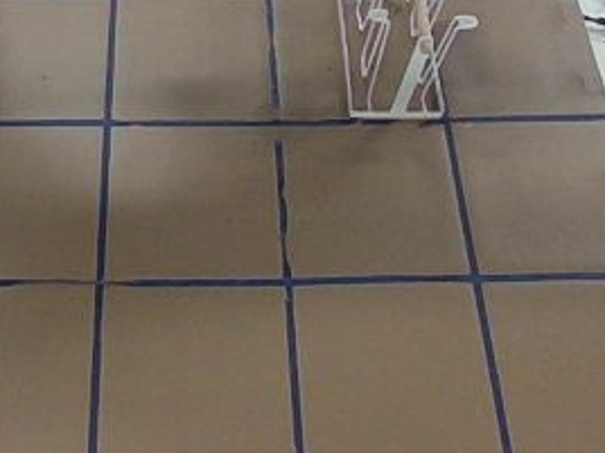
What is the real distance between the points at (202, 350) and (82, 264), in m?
0.191
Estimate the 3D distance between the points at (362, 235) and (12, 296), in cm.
45.9
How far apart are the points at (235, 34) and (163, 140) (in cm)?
21.7
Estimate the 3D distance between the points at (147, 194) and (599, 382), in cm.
60.1
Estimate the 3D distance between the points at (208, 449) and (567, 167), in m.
0.619
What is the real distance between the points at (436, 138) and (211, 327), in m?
0.419
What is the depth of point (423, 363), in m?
1.006
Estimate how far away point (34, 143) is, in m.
1.168
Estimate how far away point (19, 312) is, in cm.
104.6
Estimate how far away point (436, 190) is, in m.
1.124
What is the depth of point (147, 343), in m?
1.024
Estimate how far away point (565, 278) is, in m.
1.058
